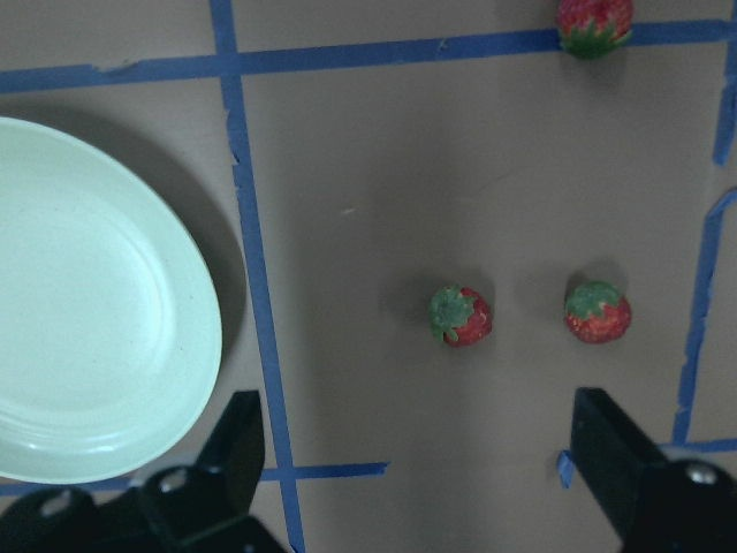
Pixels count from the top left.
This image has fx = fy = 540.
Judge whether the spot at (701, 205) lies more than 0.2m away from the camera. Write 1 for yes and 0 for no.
1
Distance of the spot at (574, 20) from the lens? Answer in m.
0.224m
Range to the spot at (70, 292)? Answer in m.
0.282m
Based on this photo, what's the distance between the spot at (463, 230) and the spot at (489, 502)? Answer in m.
0.181m
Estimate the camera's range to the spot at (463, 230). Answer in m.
0.279m
